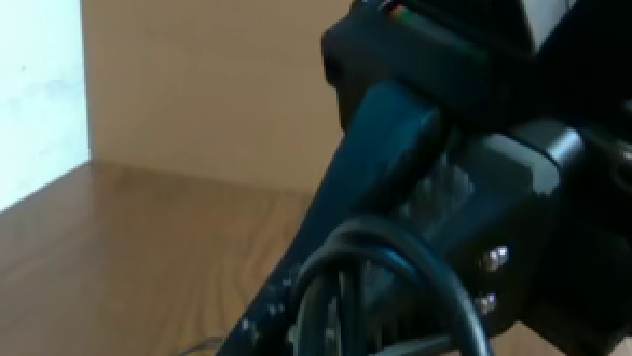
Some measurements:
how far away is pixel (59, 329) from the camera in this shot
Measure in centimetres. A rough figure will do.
The depth is 59cm.
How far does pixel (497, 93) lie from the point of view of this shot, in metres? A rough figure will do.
Roughly 0.17m.
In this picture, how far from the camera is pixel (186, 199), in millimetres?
Close to 931mm.
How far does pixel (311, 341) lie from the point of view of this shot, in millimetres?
Close to 131mm.
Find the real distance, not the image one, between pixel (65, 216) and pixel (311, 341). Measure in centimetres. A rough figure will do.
They're about 76cm apart.
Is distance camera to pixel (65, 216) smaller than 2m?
yes
